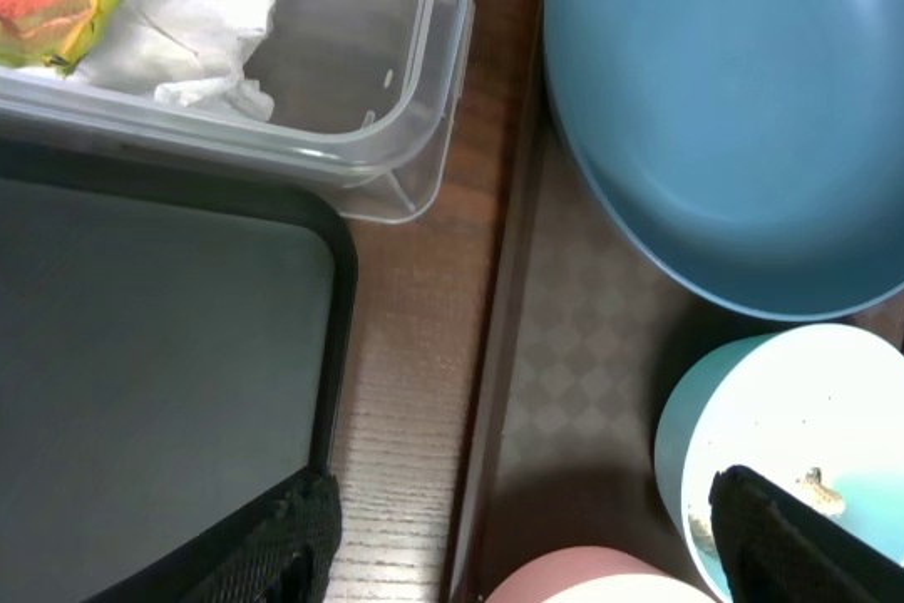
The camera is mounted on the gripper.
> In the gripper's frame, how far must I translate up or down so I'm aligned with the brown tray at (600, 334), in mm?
down by 43 mm
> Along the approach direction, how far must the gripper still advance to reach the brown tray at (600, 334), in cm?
13.4 cm
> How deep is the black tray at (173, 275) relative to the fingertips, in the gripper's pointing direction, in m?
0.105 m
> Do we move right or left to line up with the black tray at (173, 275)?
left
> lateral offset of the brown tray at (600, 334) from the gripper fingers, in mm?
right by 33 mm
